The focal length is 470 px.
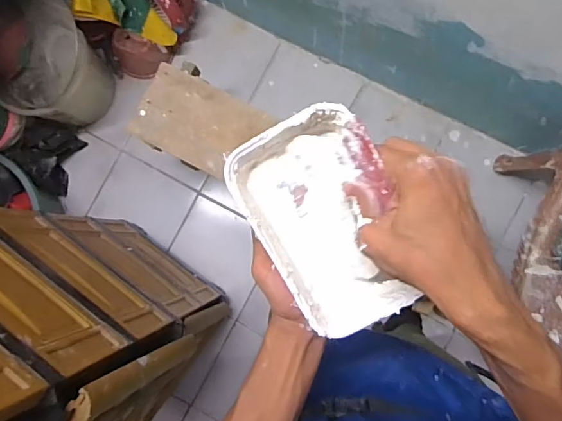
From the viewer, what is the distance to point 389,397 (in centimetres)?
51.4

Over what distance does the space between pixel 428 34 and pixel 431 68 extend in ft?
0.495

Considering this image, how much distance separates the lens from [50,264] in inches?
31.31

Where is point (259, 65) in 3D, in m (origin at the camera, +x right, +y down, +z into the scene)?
(-0.067, -0.446, 1.427)

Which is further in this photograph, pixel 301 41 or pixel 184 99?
pixel 301 41

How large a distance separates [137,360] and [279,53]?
1.045 meters

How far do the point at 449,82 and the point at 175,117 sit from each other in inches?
28.04

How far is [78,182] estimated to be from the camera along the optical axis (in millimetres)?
1489

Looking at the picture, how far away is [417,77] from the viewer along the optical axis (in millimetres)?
1292

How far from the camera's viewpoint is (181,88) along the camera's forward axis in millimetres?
1015

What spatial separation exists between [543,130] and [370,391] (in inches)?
37.30

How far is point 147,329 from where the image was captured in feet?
2.665

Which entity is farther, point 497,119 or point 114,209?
point 114,209

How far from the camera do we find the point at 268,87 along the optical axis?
143.6 cm

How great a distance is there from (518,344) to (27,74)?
130.4 cm

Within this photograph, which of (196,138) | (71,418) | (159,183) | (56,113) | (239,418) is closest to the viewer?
(239,418)

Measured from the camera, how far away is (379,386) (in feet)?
1.756

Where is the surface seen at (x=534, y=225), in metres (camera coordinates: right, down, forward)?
(0.545, 0.032, 1.001)

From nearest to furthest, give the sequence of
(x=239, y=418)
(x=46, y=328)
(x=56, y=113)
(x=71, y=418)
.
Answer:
(x=239, y=418), (x=71, y=418), (x=46, y=328), (x=56, y=113)

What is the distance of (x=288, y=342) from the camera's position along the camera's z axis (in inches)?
16.50

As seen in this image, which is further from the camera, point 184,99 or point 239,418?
point 184,99

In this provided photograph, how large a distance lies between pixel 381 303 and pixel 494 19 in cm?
76.7

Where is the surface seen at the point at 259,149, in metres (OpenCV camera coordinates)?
(-0.018, -0.051, 0.389)
